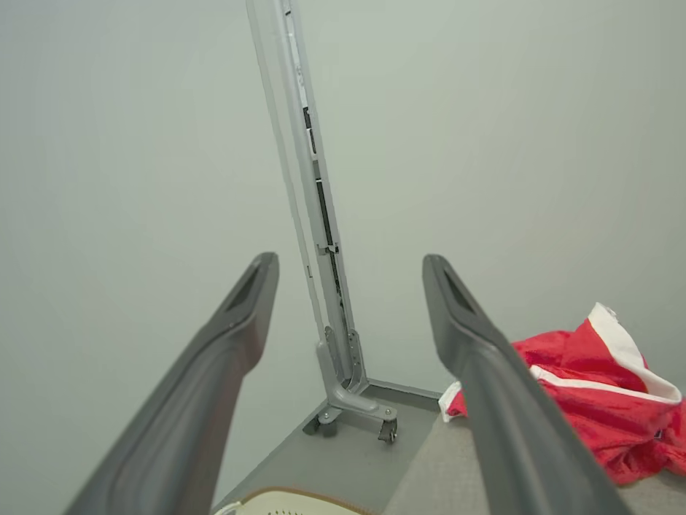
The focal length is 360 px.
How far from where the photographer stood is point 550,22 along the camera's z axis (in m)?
0.603

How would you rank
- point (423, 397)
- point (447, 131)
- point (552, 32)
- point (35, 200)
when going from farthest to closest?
point (423, 397), point (447, 131), point (552, 32), point (35, 200)

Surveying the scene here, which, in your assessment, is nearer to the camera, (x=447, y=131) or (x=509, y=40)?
(x=509, y=40)

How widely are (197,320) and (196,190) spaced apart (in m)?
0.259

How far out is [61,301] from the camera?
0.527 meters

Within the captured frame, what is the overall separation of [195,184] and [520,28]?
67.8 cm

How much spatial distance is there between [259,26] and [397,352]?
904mm

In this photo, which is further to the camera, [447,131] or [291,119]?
[291,119]

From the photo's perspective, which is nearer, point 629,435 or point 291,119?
point 629,435

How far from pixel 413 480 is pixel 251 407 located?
1.704 feet

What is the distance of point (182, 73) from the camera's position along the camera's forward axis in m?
0.669

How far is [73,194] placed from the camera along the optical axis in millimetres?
533

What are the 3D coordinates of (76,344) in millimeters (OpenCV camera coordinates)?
(-414, 136, 543)

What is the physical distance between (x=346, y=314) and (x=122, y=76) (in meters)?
0.770

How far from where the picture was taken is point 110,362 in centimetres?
58.2

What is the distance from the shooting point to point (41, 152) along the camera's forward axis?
49.9cm

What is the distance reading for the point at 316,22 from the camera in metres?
0.842

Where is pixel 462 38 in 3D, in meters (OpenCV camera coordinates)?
(0.237, -0.434, 0.686)

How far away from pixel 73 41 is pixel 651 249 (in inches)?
40.20

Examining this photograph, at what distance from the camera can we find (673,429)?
339 millimetres

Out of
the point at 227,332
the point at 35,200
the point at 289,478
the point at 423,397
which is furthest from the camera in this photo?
the point at 423,397

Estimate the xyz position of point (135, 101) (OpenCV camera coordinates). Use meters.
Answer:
(-0.361, -0.274, 0.601)

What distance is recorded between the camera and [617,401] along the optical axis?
0.312m
